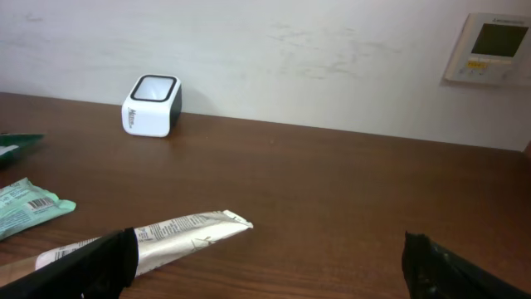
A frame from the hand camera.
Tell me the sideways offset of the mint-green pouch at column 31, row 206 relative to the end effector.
Left by 26.2 cm
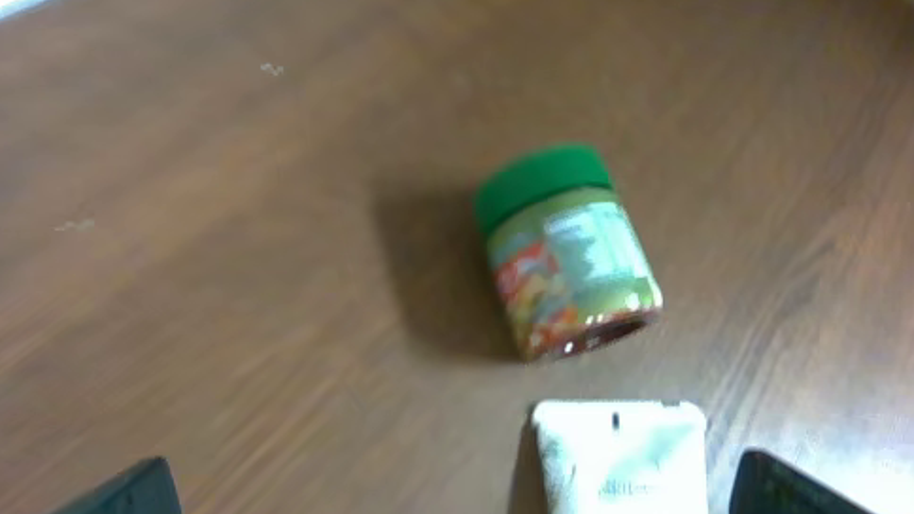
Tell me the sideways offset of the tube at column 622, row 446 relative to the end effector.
Right by 7.2 cm
